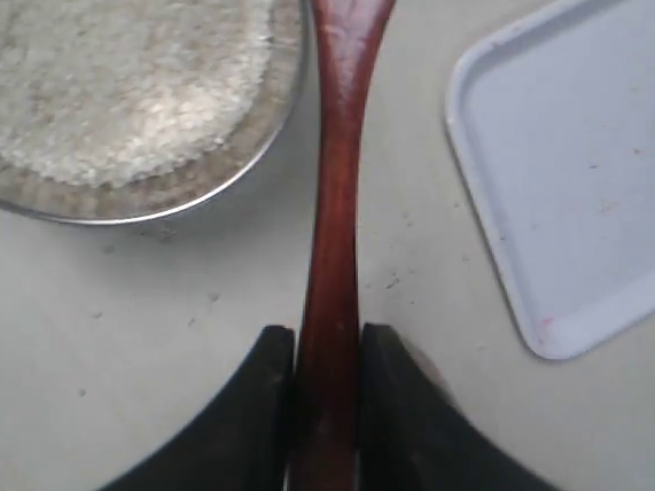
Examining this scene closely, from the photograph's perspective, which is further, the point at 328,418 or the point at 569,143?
the point at 569,143

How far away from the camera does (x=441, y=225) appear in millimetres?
295

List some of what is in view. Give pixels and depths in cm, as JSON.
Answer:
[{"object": "spoon handle", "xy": [340, 182], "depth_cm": 10.2}, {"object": "rice", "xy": [115, 57], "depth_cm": 19.3}]

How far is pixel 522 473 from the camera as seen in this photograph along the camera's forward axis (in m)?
0.070

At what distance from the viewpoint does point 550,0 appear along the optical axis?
0.267 meters

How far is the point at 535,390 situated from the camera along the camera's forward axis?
0.353 metres

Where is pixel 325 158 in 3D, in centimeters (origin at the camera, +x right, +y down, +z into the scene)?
(0.0, -1.6, 10.2)

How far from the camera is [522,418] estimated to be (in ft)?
1.177

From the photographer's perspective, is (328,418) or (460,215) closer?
(328,418)

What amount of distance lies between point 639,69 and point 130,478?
314mm

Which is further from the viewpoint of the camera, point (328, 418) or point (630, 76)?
point (630, 76)

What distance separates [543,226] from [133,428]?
23.8cm

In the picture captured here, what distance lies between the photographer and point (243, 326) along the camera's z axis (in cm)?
28.6

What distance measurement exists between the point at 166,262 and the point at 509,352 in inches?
8.02

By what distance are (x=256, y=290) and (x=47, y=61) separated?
13.8cm

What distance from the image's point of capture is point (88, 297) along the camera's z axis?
0.260 m

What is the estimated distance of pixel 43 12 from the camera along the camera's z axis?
184 mm

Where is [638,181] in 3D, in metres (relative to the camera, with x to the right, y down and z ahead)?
(0.174, -0.036, 0.316)
